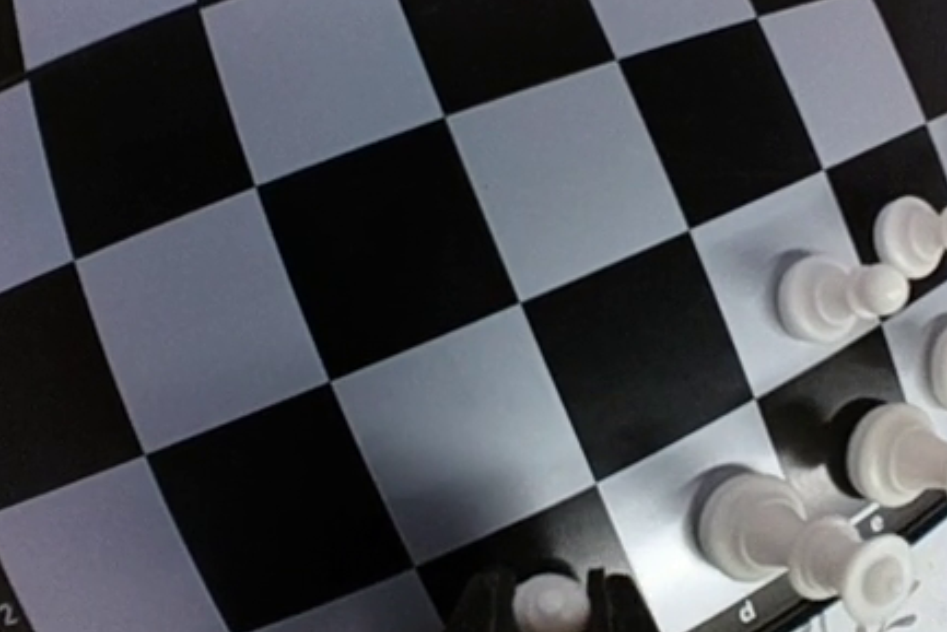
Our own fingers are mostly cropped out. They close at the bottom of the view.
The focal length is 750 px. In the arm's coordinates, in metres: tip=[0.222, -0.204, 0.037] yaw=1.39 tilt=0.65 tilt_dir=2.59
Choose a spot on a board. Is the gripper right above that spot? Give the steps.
Board: at (368, 116)
Spot straight below the gripper: (552, 602)
Error right in the image ≈ -0.025 m
Error up in the image ≈ 0.071 m
Image right, in the arm's axes = (cos(yaw), sin(yaw)) = (cos(1.39), sin(1.39)) = (0.180, 0.984)
Image up, in the arm's axes = (-sin(yaw), cos(yaw)) = (-0.984, 0.180)
Move = error right × image right + error up × image up = -0.025 × (0.180, 0.984) + 0.071 × (-0.984, 0.180) = (-0.074, -0.012) m
Target = tip + move = (0.222, -0.204) + (-0.074, -0.012) = (0.148, -0.216) m
Distance to move = √((-0.074)² + (-0.012)²) = 0.075 m
Lined up (within 0.02 m)? 0.075 ≥ 0.02, so no
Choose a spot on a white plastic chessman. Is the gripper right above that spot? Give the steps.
White plastic chessman: at (757, 532)
Spot straight below the gripper: (552, 602)
Error right in the image ≈ 0.035 m
Error up in the image ≈ 0.005 m
Image right, in the arm's axes = (cos(yaw), sin(yaw)) = (cos(1.39), sin(1.39)) = (0.180, 0.984)
Image up, in the arm's axes = (-sin(yaw), cos(yaw)) = (-0.984, 0.180)
Move = error right × image right + error up × image up = 0.035 × (0.180, 0.984) + 0.005 × (-0.984, 0.180) = (0.001, 0.035) m
Target = tip + move = (0.222, -0.204) + (0.001, 0.035) = (0.223, -0.169) m
Distance to move = √(0.001² + 0.035²) = 0.035 m
Lined up (within 0.02 m)? 0.035 ≥ 0.02, so no
